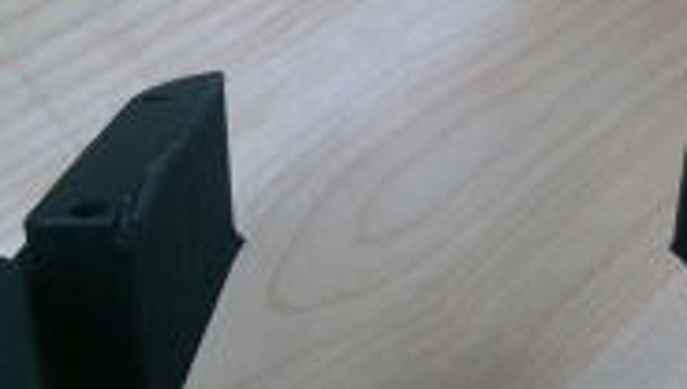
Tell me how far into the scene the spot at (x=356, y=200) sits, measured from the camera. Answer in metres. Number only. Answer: 0.167
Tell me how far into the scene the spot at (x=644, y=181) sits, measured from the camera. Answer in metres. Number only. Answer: 0.167
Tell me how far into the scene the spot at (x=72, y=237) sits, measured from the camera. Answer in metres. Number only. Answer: 0.074
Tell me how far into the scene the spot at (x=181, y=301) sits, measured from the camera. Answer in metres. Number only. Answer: 0.089
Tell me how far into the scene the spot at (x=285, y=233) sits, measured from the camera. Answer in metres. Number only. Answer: 0.164
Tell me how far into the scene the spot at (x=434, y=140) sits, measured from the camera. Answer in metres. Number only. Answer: 0.172
